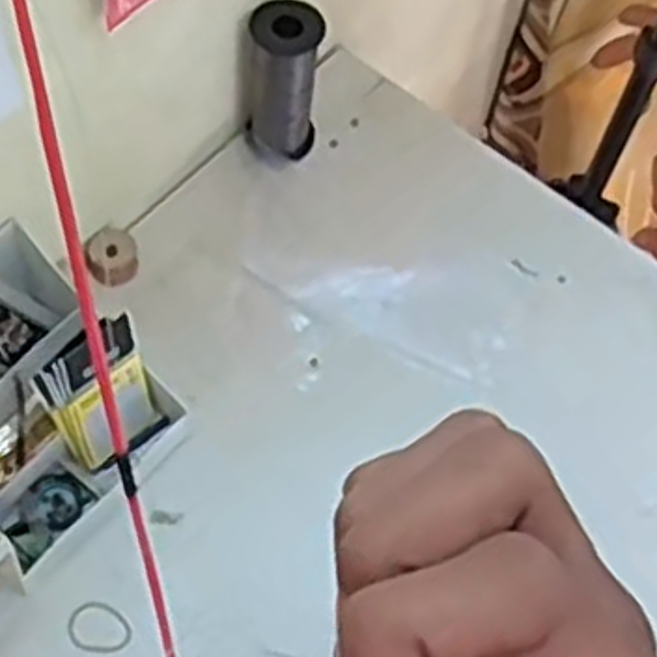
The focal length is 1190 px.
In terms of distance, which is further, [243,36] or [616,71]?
[616,71]

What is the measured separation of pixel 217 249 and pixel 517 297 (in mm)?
205

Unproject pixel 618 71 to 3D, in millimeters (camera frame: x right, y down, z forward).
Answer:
(274, -243, 1144)

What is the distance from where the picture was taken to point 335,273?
80.8 centimetres

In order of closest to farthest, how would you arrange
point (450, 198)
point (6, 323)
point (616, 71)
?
1. point (6, 323)
2. point (450, 198)
3. point (616, 71)

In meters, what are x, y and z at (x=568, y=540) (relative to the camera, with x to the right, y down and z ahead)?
(0.043, 0.038, 0.216)

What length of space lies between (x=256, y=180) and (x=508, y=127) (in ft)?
1.889

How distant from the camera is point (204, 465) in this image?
735 mm

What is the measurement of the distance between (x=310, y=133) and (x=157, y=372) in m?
0.220

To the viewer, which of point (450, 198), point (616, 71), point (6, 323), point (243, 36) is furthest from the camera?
point (616, 71)

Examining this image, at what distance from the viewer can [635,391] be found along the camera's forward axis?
77.6 cm

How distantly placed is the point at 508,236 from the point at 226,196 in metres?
0.197

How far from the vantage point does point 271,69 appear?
2.577ft

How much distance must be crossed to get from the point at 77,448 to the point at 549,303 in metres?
0.326

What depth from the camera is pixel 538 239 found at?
831 mm

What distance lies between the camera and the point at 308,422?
0.765 meters

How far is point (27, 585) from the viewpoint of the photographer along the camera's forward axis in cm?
67.4

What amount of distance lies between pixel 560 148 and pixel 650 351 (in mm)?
479

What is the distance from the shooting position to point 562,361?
0.786 metres

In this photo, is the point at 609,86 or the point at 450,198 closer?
the point at 450,198

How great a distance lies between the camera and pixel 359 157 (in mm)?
860

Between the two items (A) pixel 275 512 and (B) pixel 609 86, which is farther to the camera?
(B) pixel 609 86

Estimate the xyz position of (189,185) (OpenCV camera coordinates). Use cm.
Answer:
(-9.7, -10.0, 82.6)
